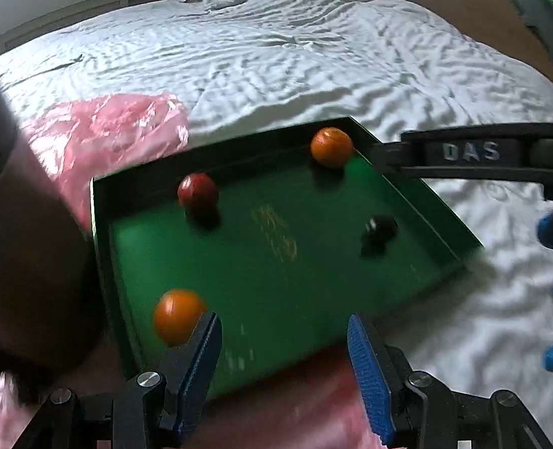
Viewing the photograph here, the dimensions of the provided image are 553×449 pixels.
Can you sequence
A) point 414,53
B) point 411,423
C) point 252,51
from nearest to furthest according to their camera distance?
point 411,423
point 252,51
point 414,53

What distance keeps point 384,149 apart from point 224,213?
0.160m

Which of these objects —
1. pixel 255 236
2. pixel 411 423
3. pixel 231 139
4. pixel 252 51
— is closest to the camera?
pixel 411 423

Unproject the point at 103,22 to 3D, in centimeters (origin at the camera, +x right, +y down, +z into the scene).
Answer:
(-63.5, -74.9, 82.2)

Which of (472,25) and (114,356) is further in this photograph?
(472,25)

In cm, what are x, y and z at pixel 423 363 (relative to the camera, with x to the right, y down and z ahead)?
(10.6, 9.9, 18.8)

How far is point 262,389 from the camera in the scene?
17.7 centimetres

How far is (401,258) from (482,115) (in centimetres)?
38.1

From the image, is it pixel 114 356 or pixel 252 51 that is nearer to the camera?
pixel 114 356

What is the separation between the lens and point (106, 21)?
2.715 ft

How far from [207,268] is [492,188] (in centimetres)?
36.0

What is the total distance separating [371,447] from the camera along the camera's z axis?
14.2 centimetres

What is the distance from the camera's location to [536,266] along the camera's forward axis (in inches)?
9.57

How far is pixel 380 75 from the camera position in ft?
1.644

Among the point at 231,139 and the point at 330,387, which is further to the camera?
the point at 231,139

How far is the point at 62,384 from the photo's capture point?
0.164 metres

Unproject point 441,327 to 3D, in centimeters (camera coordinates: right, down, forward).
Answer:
(13.0, 8.0, 20.9)

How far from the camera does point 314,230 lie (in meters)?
0.274

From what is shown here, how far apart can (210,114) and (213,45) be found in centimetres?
29.9

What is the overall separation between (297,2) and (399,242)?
2.954 feet

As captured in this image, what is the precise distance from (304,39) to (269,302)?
0.634 metres

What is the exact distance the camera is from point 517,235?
0.901 feet

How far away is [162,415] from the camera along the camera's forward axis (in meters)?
0.064
